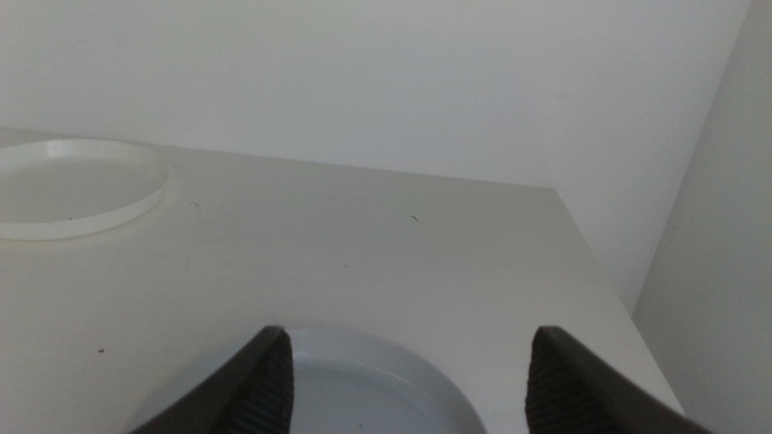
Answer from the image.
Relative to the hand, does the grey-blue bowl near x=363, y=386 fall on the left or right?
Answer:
left
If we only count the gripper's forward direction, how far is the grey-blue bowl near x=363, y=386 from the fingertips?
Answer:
17.5cm
